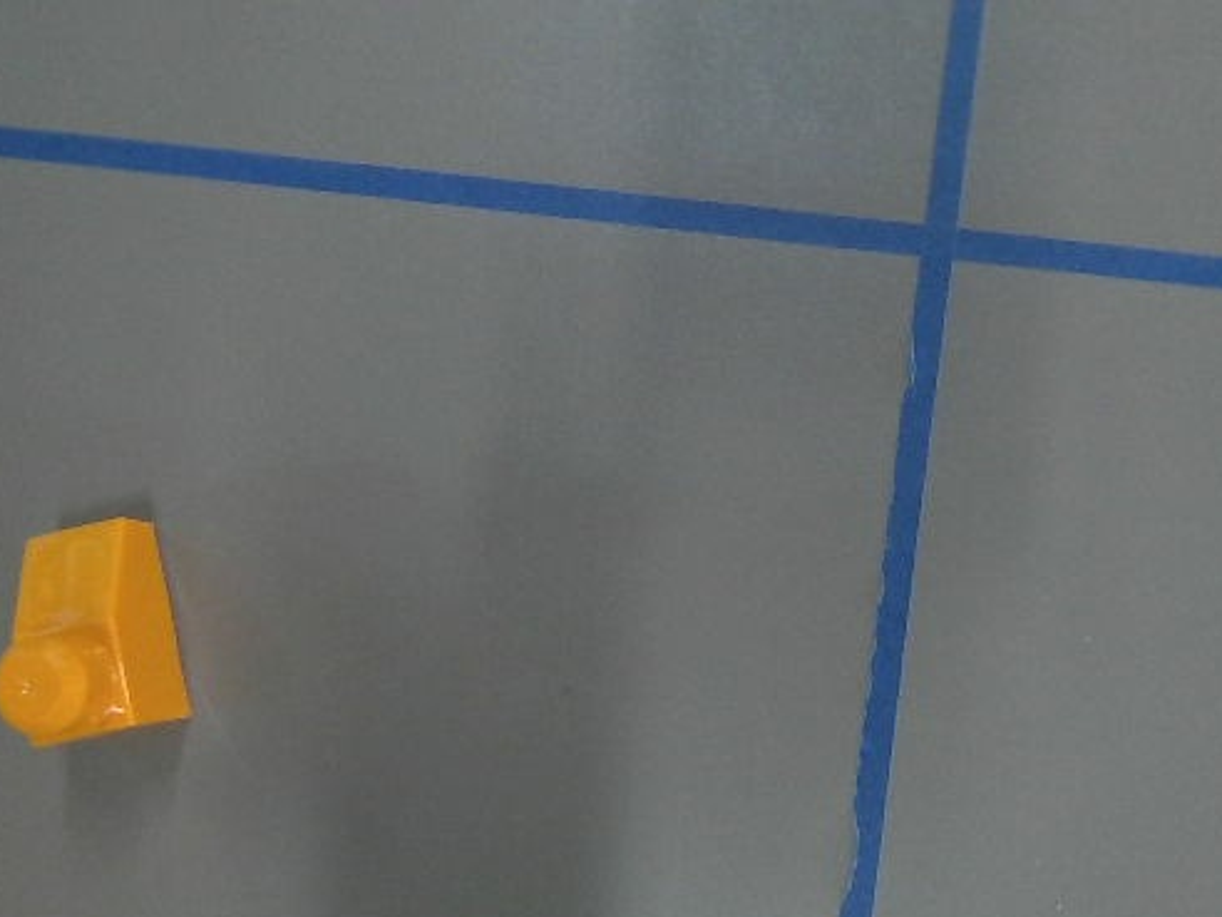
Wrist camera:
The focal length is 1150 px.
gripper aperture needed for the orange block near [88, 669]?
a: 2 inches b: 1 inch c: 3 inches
a
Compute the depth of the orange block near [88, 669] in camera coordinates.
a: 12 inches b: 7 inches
a
